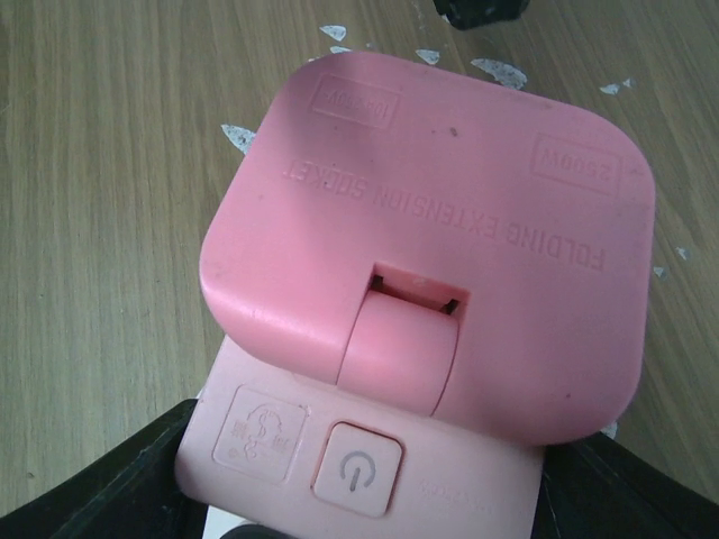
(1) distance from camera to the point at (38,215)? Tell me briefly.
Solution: Around 0.177 meters.
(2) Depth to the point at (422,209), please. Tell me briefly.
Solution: Looks like 0.067 meters.
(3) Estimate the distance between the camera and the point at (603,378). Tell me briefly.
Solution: The point at (603,378) sits about 0.061 meters away.
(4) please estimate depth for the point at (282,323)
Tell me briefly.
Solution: Roughly 0.062 meters.
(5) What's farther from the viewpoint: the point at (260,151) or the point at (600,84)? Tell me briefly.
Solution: I think the point at (600,84).
